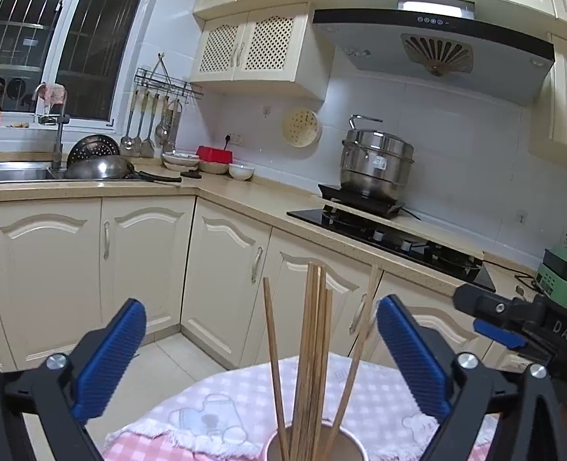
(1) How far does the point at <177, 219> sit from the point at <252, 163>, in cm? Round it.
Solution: 73 centimeters
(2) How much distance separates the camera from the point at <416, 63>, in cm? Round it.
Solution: 102 centimeters
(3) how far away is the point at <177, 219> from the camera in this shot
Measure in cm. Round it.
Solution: 114 centimeters
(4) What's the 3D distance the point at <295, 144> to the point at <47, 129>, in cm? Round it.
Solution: 128 centimeters
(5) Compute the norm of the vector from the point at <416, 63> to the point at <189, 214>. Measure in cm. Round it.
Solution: 120 centimeters
